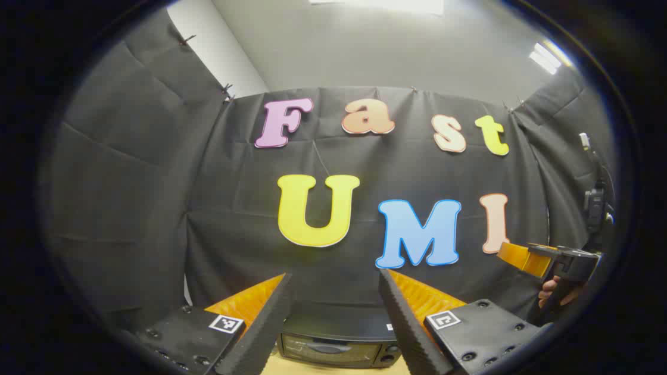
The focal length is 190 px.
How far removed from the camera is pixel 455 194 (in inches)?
27.77

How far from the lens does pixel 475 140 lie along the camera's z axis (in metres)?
0.78

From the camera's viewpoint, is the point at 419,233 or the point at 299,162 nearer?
the point at 419,233

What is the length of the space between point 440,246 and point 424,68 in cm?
198.1

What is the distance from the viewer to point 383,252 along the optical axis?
26.53 inches

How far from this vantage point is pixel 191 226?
0.76 meters

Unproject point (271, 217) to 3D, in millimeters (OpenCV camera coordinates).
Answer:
(-263, 144, 766)

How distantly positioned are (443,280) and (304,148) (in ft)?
3.01

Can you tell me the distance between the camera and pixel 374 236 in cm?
69.5

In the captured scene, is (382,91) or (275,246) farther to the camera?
(382,91)

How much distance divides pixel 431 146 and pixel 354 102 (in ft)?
1.59

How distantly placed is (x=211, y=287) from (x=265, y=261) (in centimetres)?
39.9

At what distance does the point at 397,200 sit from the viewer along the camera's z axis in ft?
2.38

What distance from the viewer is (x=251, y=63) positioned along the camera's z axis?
1.71 metres

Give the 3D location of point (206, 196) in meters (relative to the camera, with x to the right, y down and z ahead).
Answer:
(-0.645, 0.051, 0.811)

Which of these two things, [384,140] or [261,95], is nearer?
[384,140]

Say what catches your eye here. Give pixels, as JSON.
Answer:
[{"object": "electric oven", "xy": [336, 344]}]

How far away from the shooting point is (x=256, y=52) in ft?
5.09
